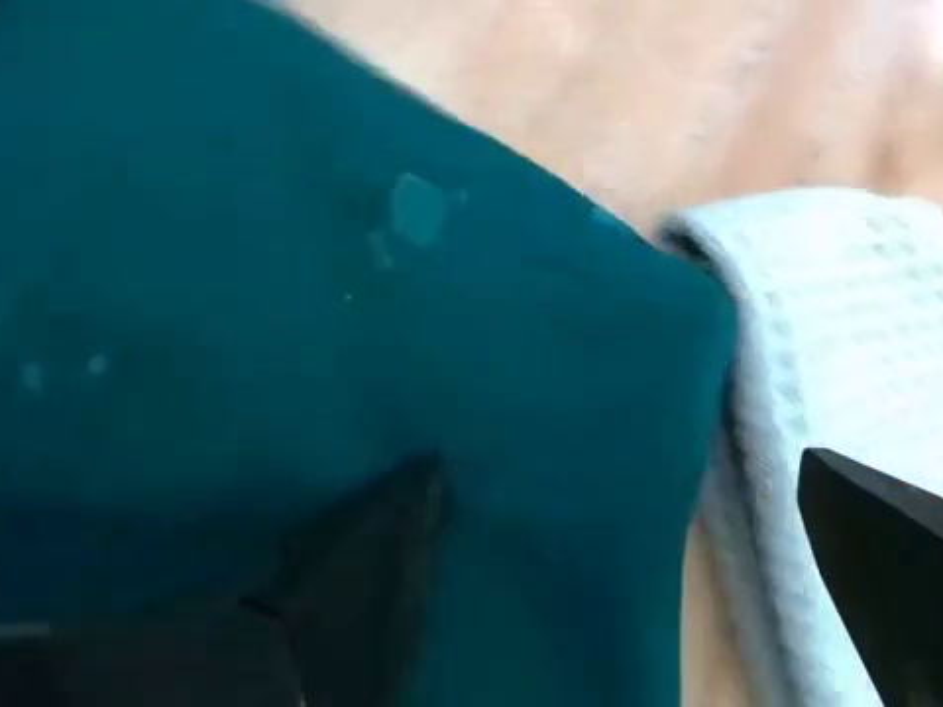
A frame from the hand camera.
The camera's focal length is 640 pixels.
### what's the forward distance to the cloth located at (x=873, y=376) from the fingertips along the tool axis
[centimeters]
3.4 cm ahead.

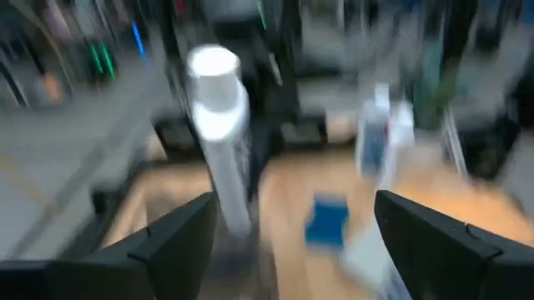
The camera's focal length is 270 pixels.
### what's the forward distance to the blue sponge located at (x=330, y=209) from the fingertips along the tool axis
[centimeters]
33.2 cm ahead.

